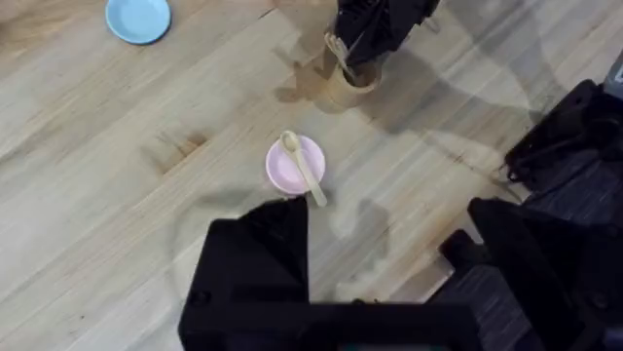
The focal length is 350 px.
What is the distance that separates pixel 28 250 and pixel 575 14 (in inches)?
33.78

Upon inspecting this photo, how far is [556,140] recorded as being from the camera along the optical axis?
0.475 meters

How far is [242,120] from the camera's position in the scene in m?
0.477

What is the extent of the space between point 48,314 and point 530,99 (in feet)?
2.360

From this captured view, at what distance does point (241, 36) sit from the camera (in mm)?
488

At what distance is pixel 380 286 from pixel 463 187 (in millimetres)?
188

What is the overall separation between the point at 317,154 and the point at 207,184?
150 mm

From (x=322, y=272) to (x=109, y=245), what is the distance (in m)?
0.270

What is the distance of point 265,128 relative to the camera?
1.575 feet

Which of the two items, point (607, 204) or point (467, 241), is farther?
point (607, 204)

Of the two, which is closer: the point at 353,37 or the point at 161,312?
the point at 353,37

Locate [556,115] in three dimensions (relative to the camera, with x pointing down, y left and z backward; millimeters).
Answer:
(-87, -342, -488)

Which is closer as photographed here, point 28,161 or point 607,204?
point 28,161

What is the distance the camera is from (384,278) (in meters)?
0.485

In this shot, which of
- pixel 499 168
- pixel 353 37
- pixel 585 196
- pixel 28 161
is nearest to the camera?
pixel 353 37

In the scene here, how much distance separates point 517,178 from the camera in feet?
1.729

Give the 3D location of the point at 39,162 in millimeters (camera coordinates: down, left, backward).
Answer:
(-20, 330, -435)

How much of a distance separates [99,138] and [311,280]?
0.326m

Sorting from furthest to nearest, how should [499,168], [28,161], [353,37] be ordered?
1. [499,168]
2. [28,161]
3. [353,37]

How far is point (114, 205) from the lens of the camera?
1.450ft

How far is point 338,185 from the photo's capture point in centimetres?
48.7

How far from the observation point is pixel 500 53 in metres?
0.546

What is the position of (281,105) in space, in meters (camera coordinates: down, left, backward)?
(-0.100, 0.037, -0.487)
